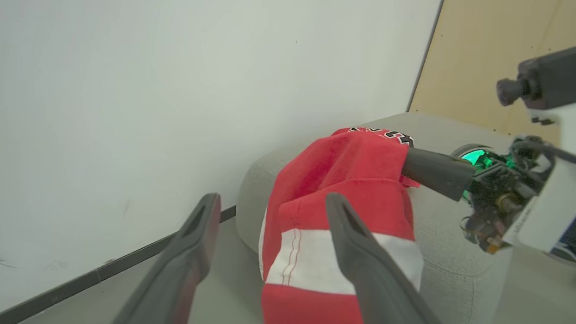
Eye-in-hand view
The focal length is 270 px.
Input: Tell me the distance from the viewpoint to the point at (232, 135). Tell me briefly.
Output: About 800 millimeters.
Input: Estimate how far the point at (433, 296) lies from the point at (166, 21) in the physical scene. Tell me briefly.
Output: Just about 701 millimeters.
Input: Estimate the distance from the camera to the point at (543, 272). Tell me briefly.
Output: Around 855 millimeters.
Input: Is the point at (433, 296) further away from the camera than the point at (166, 21)?
Output: No
Input: I want to know how far the point at (543, 272) is from the point at (5, 128). Tell me briefly.
Output: Straight line: 1463 millimeters.
Input: What is the distance between the camera and the point at (3, 228)? Answer in a sentence.
Output: The camera is 456 millimeters from the point at (3, 228).
Input: Based on this photo, what's the distance between the point at (3, 228) and the point at (232, 135)? Tell me briefly.
Output: Looks like 550 millimeters.
Input: Work out how far the point at (5, 128) is from the camera's viewpoint. Tell me briefly.
Output: Close to 413 millimeters.
